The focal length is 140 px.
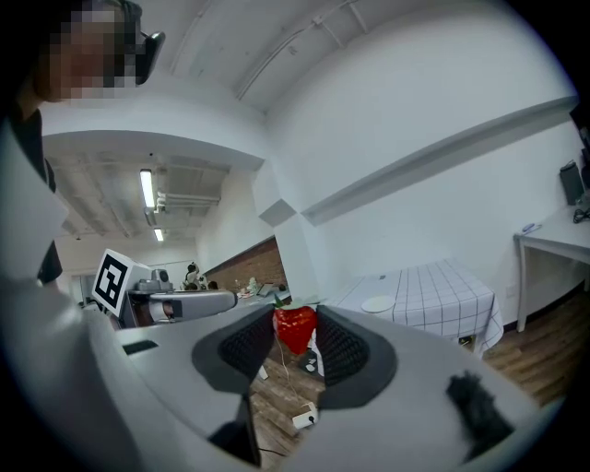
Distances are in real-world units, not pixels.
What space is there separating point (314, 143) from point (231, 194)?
184.7 cm

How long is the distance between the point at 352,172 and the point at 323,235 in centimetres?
62.4

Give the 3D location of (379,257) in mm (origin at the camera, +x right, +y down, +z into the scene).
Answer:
(647, 178, 985)

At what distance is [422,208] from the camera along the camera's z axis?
752 mm

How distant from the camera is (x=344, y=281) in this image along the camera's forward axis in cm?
119.9

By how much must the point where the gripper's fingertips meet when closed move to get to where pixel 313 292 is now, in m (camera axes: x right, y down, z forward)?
(0.164, 0.466, 1.083)

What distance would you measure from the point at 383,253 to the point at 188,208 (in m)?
4.366

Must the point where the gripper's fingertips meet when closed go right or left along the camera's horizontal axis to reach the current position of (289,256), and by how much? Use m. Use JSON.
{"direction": "left", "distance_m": 0.057}

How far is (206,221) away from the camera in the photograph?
3653mm

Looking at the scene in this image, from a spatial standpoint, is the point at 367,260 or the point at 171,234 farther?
the point at 171,234

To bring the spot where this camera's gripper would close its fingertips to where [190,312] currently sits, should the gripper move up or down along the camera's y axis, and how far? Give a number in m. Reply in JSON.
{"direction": "down", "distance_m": 0.037}

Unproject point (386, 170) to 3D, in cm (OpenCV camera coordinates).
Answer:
(64.1, -46.1, 83.3)

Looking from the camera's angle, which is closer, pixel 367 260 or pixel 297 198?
pixel 367 260

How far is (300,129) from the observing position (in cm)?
121.5

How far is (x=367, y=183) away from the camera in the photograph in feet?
3.290

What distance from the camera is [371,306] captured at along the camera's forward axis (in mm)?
533

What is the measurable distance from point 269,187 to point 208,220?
3.086 metres

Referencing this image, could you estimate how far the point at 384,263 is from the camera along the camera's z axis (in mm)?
958

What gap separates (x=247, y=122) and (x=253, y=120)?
0.499 ft

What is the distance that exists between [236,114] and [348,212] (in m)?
1.663

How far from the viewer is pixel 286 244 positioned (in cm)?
139.9

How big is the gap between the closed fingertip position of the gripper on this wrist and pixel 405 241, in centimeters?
108.6

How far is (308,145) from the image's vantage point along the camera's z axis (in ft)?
3.858

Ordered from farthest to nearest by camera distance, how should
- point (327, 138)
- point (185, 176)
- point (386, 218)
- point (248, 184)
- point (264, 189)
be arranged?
point (185, 176) → point (248, 184) → point (264, 189) → point (327, 138) → point (386, 218)

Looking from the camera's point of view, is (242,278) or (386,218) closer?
(386,218)

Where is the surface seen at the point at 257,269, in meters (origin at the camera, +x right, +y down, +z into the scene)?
(-0.621, 0.558, 2.152)

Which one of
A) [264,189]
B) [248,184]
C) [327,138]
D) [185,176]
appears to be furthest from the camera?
[185,176]
